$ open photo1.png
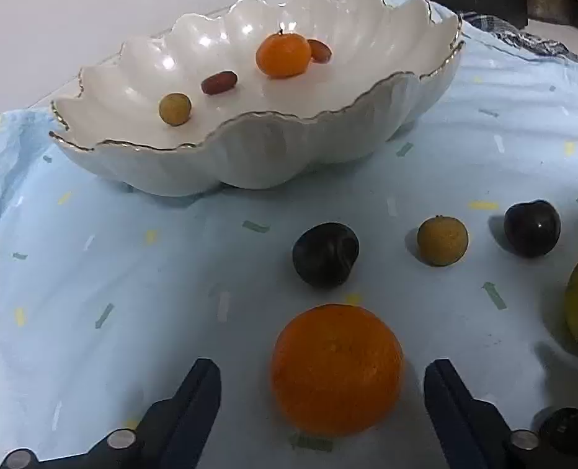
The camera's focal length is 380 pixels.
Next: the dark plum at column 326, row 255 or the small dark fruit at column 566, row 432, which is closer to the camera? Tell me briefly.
Pretty sure it's the small dark fruit.
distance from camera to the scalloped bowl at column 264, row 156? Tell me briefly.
It's 158 millimeters away.
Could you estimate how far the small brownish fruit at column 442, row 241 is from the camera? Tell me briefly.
Looks like 154 millimeters.
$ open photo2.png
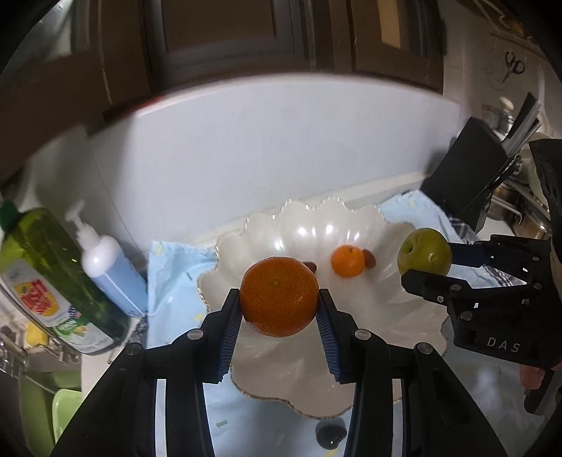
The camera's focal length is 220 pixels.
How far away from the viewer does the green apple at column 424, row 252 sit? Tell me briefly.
Close to 130 millimeters.
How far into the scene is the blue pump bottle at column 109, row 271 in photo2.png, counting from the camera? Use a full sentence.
The camera is 193 millimeters from the blue pump bottle at column 109, row 271 in photo2.png.
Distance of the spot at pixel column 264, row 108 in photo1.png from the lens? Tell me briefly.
It's roughly 280 millimeters from the lens.
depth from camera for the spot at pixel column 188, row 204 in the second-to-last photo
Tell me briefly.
About 216 millimeters from the camera.
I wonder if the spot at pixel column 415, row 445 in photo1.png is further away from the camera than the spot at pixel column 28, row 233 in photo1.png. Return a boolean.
False
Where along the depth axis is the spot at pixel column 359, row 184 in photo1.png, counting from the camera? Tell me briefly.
Its depth is about 206 millimeters.
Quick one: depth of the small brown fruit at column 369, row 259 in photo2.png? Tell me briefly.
Around 282 millimeters.
